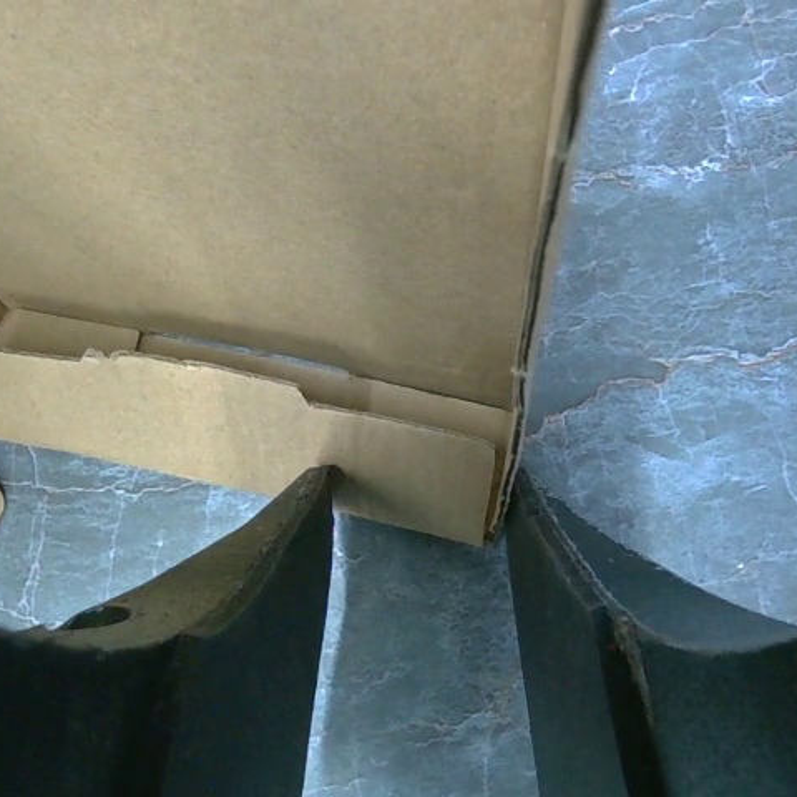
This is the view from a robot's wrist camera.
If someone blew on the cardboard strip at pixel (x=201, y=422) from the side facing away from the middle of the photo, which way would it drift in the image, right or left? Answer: right
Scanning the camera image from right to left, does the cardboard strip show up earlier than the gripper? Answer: no
